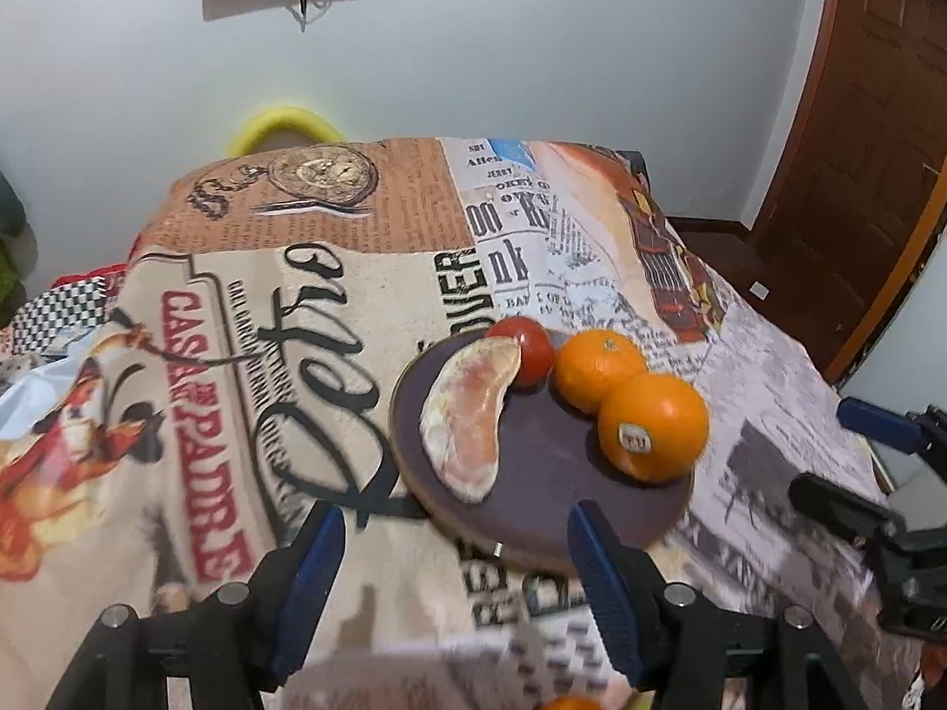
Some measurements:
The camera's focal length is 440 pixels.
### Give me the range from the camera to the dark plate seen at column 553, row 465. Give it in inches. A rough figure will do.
10 inches.

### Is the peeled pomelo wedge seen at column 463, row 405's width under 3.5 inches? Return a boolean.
True

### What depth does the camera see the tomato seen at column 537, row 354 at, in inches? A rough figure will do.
11 inches.

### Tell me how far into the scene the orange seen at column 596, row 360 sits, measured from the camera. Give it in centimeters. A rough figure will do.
27 centimeters.

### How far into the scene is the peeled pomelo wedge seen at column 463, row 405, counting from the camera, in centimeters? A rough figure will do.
25 centimeters.

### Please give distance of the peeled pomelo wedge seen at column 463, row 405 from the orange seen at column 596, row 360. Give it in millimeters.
92 millimeters.

